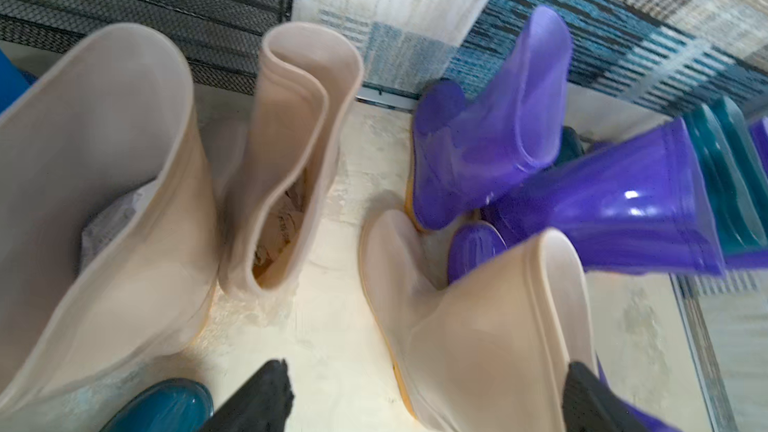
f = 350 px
end effector tip to the purple boot at (x=484, y=142) distance - 0.229 m
the tall beige boot at (x=76, y=140) sideways distance from gripper - Left 0.190 m
viewer distance to the tall beige boot at (x=76, y=140) - 0.188 m
Wrist-cam up/down from the gripper's centerline toward the tall beige boot at (x=76, y=140) - Up
